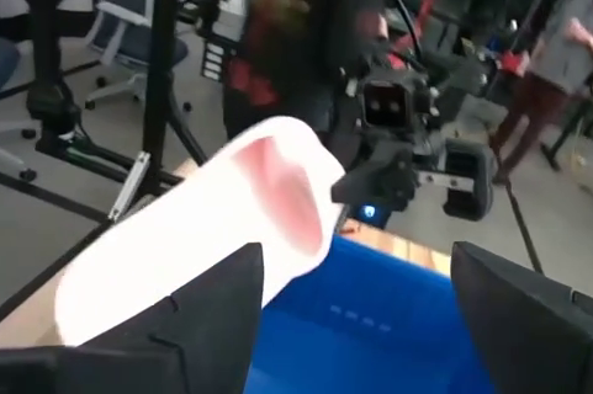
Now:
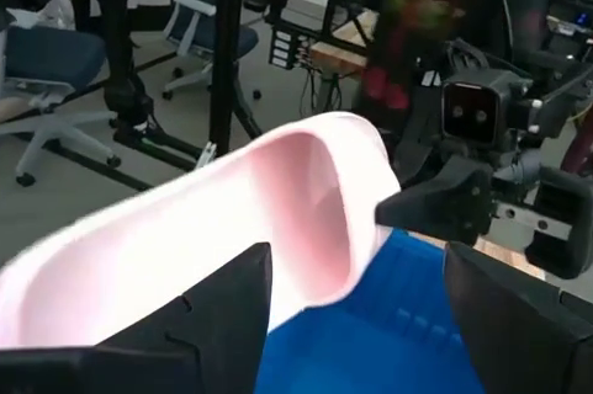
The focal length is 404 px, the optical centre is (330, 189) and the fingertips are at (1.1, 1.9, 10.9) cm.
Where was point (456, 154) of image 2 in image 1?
[382, 139]
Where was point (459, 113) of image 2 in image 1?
[376, 106]
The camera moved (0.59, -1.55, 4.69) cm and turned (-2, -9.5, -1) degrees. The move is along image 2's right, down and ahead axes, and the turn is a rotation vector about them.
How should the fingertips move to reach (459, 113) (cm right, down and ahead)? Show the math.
In image 1: (376, 106)
Lens distortion: too large to triangulate
Depth: about 28.9 cm
Right of the camera = (x - centre x) * depth / focal length = (459 - 330) * 28.9 / 404 = 9.2 cm
Down from the camera = (y - centre y) * depth / focal length = (113 - 189) * 28.9 / 404 = -5.4 cm
Offset = (right, down, depth) - fingertips = (9.2, -5.4, 28.9) - (1.1, 1.9, 10.9) = (8.1, -7.3, 18.0) cm
If I closed now, would that point be between the fingertips? no
